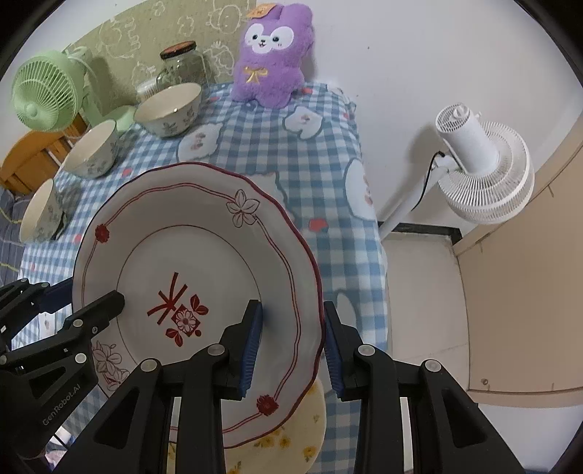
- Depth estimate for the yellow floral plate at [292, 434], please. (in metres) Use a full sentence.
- From the lens, the yellow floral plate at [292, 434] is about 0.136 m away.
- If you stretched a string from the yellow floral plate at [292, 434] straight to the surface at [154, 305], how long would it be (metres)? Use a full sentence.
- A string stretched from the yellow floral plate at [292, 434] to the surface at [154, 305] would measure 0.145 m.
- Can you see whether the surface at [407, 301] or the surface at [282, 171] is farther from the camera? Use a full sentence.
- Ranking the surface at [407, 301] and the surface at [282, 171] by depth, the farther comes out as the surface at [407, 301].
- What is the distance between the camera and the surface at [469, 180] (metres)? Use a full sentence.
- From where the picture was taken, the surface at [469, 180] is about 0.370 m away.
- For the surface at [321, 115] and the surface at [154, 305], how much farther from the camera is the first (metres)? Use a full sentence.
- The depth of the surface at [321, 115] exceeds that of the surface at [154, 305] by 0.199 m.
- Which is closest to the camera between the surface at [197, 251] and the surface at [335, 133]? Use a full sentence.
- Between the surface at [197, 251] and the surface at [335, 133], the one more in the foreground is the surface at [197, 251].
